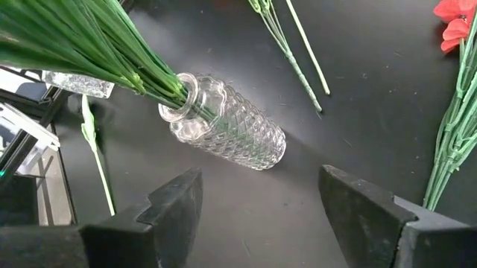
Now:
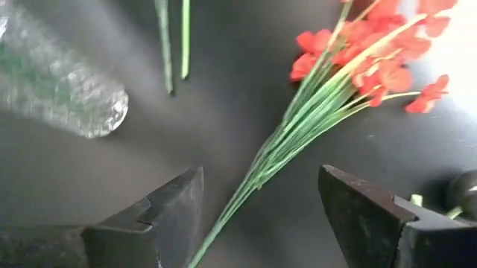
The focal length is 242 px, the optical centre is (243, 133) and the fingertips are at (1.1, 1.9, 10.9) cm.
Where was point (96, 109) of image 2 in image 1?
[268, 147]
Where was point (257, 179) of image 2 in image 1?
[451, 160]
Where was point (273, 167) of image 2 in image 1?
[466, 143]
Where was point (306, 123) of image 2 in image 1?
out of view
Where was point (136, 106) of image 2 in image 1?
[291, 139]
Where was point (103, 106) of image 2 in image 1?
[272, 144]
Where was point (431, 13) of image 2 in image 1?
out of view
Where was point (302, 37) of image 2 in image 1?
[441, 7]
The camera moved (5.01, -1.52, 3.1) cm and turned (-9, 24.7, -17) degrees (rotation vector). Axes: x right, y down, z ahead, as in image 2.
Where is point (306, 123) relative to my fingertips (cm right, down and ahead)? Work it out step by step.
Match in image 1: out of view, so can't triangulate
Depth ≈ 19.0 cm
Right of the camera = (x - centre x) · depth / focal length = (306 - 243) · 19.0 / 242 = 4.9 cm
Down from the camera = (y - centre y) · depth / focal length = (123 - 133) · 19.0 / 242 = -0.8 cm
Offset = (right, down, depth) - fingertips = (4.9, -0.8, 19.0) - (1.1, 1.9, 10.9) = (3.8, -2.7, 8.1) cm
Between the fingers? no
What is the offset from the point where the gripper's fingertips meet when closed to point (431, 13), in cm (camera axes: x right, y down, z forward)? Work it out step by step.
Match in image 1: out of view, so can't triangulate
Depth ≈ 17.1 cm
Right of the camera ≈ 13.4 cm
Down from the camera ≈ -8.6 cm
Offset = (right, down, depth) - fingertips = (13.4, -8.6, 17.1) - (1.1, 1.9, 10.9) = (12.3, -10.5, 6.2) cm
Between the fingers? no
